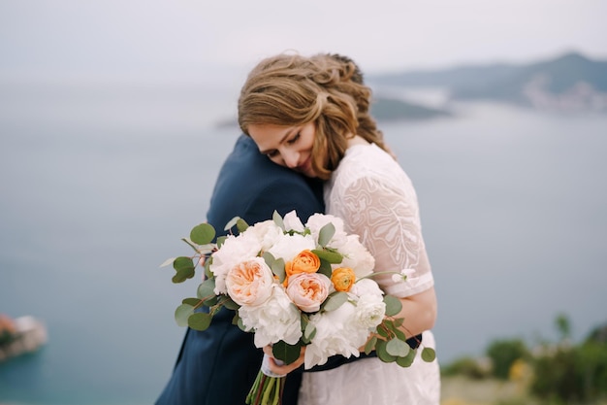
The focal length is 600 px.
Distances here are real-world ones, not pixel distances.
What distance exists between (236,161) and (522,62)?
4.10 meters

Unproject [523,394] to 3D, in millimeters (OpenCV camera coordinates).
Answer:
(1507, 1317, 4098)

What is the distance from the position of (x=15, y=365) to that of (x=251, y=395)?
413 cm

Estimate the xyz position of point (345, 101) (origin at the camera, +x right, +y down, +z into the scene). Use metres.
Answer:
(0.12, -0.28, 1.66)

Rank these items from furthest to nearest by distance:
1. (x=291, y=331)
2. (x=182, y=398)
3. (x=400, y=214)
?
(x=182, y=398), (x=400, y=214), (x=291, y=331)

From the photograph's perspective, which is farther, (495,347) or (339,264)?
(495,347)

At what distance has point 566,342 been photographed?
14.2 feet

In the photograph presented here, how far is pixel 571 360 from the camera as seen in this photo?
158 inches

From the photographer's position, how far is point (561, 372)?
13.1 ft

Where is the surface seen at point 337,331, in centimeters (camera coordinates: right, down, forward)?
(7, 25, 114)

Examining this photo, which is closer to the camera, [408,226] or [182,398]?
[408,226]

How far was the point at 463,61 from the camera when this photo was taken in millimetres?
5121

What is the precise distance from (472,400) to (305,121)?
3.31m

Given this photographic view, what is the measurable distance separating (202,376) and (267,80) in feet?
2.70

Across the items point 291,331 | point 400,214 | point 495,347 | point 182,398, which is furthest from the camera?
point 495,347

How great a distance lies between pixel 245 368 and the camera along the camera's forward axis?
1.61 metres

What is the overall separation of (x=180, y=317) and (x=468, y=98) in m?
4.40

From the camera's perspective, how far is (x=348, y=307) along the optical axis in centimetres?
116

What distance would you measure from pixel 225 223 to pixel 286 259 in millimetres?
452

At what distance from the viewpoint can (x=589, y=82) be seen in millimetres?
5051

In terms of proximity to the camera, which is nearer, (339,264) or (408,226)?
(339,264)

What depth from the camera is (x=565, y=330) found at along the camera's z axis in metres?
4.31

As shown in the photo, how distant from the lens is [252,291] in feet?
3.63
